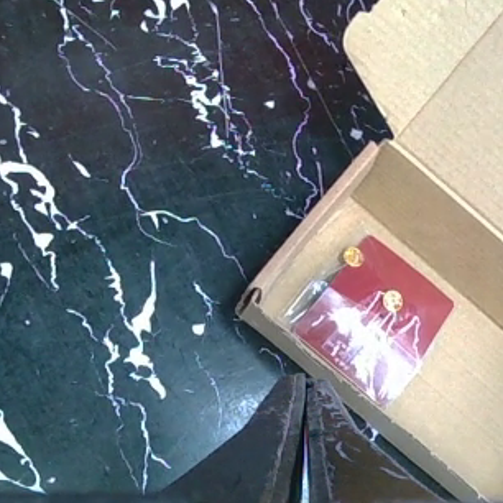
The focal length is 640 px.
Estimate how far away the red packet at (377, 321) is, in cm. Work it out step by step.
Physical size ≈ 6.0 cm
Edges: (329, 285), (423, 356)
Apparent size = √((423 - 329)² + (356 - 285)²) = 118 px
Distance from the camera = focal length × physical size / apparent size = 640 × 6.0 / 118 = 32.5 cm
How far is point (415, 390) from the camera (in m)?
0.322
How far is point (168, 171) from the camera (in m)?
0.317
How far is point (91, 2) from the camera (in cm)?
32.5
